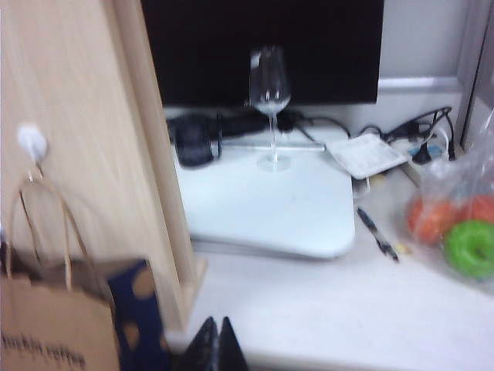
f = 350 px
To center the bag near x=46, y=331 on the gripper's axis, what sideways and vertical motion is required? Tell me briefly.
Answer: Move 206 millimeters left and 238 millimeters down.
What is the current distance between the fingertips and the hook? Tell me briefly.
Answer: 321 millimeters, roughly.
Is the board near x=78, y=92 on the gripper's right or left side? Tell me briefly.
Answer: I'd say left.
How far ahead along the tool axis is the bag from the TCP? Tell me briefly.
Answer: 164 millimeters or so.
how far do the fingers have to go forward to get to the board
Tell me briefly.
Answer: I'd say 241 millimeters.
